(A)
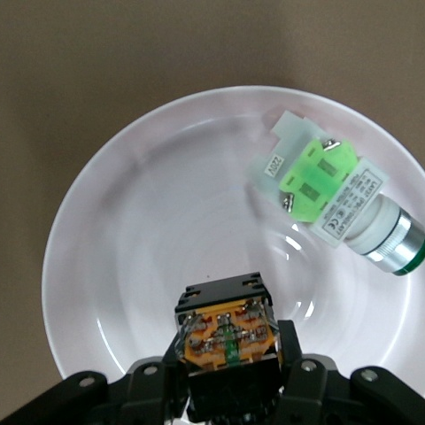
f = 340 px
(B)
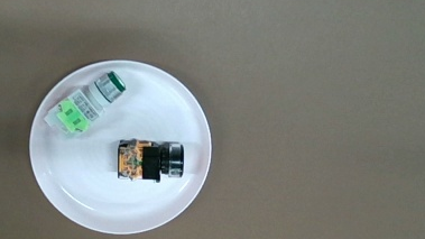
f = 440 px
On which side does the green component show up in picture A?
Right.
